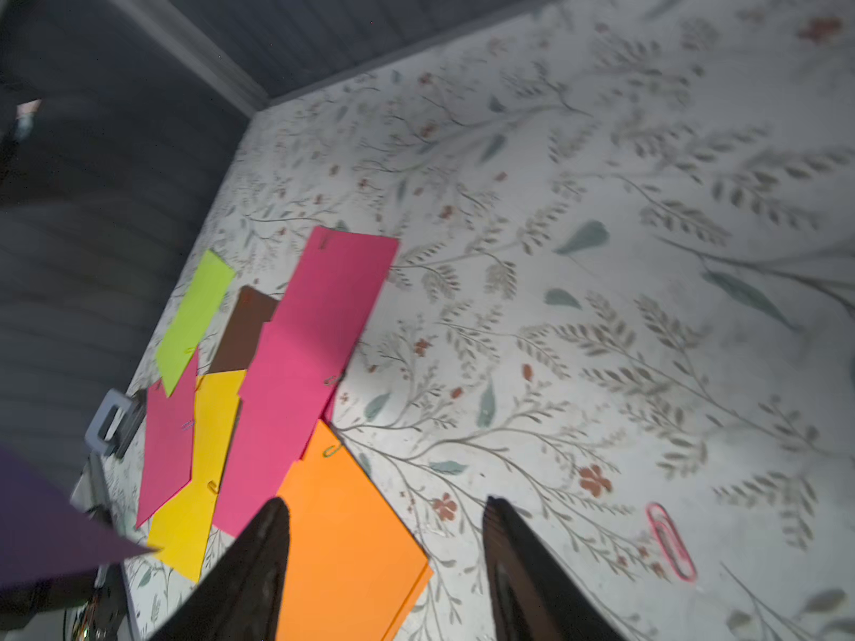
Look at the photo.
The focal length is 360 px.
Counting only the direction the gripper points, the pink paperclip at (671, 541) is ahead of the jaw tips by 0.040 m.
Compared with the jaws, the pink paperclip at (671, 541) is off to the right.
